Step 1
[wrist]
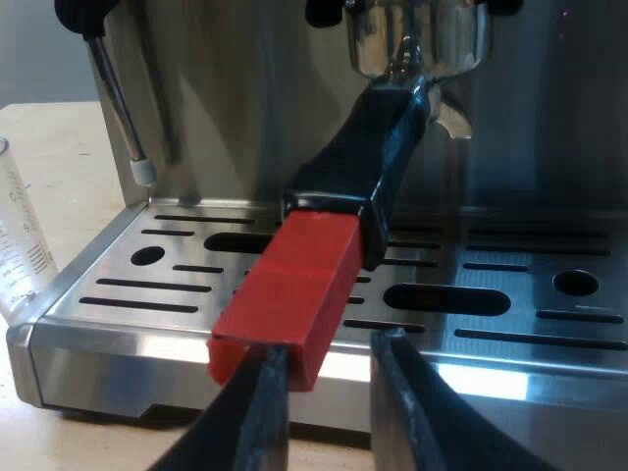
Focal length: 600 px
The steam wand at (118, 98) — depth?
13in
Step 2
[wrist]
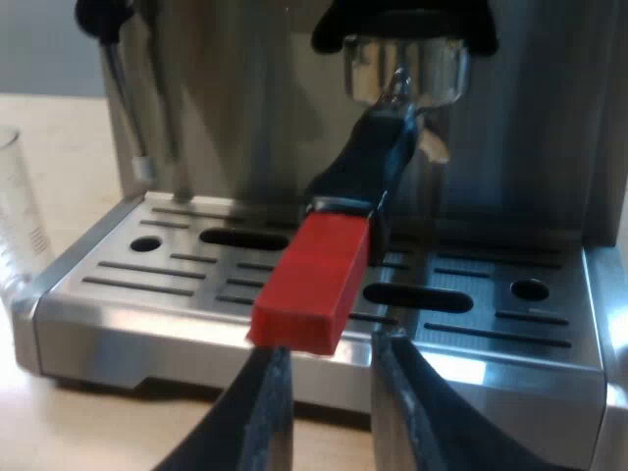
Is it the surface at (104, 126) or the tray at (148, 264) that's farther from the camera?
the surface at (104, 126)
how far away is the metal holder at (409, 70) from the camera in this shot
10in
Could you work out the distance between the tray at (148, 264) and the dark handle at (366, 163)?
7in
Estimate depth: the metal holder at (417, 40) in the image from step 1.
9in
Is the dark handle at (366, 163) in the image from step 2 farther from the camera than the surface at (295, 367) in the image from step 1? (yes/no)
yes
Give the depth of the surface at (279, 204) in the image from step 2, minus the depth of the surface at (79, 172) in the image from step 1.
-7in
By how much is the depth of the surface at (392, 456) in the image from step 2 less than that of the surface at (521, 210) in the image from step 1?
9in
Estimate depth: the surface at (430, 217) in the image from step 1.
13in
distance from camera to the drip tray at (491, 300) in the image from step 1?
11in
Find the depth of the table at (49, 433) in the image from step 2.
12in
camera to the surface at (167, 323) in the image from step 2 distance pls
12in
